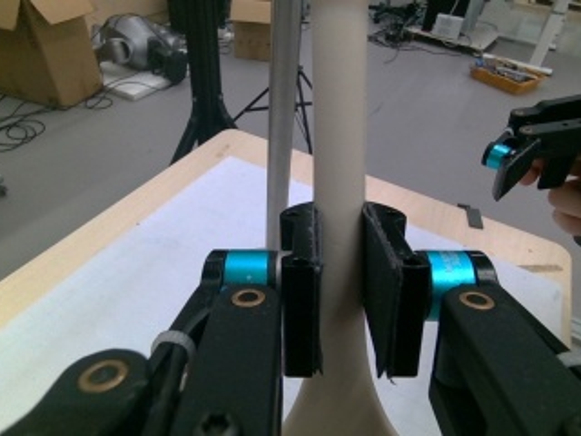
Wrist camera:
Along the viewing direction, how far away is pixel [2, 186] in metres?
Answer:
Approximately 1.49 metres.
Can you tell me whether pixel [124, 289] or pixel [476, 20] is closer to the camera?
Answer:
Pixel [124, 289] is closest.
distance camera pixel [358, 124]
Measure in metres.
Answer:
Roughly 0.10 metres from the viewpoint.
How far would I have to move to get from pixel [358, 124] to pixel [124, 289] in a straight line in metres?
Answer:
roughly 0.40 metres
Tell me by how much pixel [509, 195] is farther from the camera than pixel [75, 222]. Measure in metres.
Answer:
Approximately 0.33 metres.
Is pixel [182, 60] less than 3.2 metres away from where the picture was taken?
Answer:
Yes
